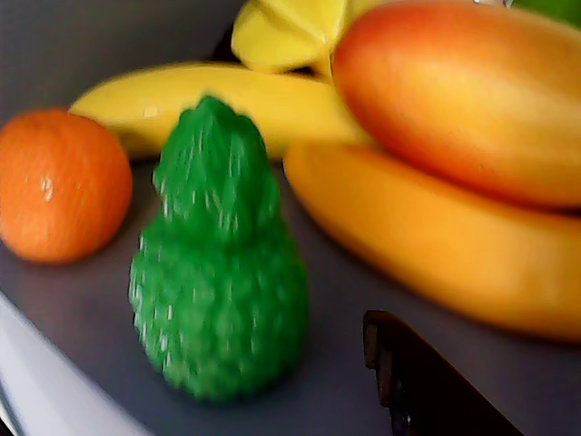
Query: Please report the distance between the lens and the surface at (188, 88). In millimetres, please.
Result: Somewhere near 250 mm.
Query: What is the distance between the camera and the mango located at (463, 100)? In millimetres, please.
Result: It's 188 mm away.
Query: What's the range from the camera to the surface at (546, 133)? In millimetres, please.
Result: The depth is 182 mm.
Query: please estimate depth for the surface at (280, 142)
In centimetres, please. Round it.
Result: The depth is 24 cm.
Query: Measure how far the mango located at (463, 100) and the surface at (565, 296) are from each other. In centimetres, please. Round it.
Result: The distance is about 7 cm.
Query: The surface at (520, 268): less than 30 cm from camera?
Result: Yes
